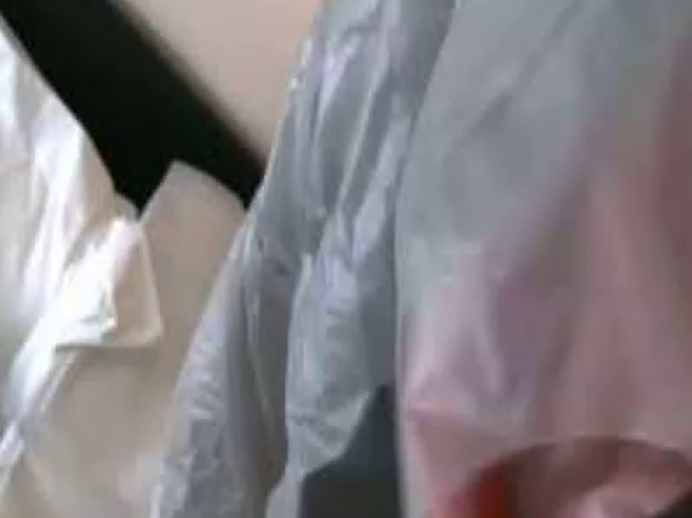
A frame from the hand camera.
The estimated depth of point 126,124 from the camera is 853 mm.
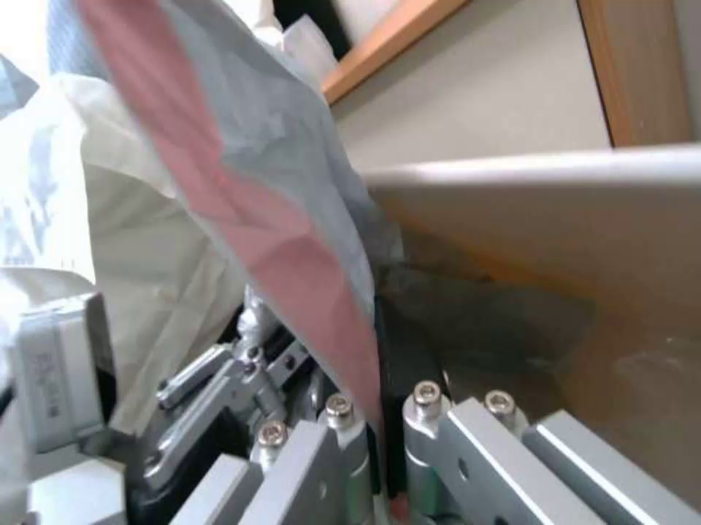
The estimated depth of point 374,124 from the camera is 379 mm.
